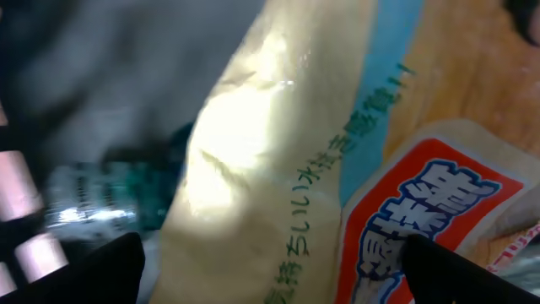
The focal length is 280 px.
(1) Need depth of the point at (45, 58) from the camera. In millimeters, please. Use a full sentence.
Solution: In camera coordinates, the point at (45, 58) has a depth of 119 mm.
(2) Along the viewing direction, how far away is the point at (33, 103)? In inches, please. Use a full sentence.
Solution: The z-distance from the camera to the point at (33, 103) is 4.7 in.
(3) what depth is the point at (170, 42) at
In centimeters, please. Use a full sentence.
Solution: Seen from the camera, the point at (170, 42) lies at a depth of 12.8 cm.
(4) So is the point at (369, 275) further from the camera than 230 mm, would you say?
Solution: no
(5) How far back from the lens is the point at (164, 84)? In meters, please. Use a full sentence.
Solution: The point at (164, 84) appears at a camera distance of 0.130 m.
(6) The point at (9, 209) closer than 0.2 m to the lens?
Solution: yes
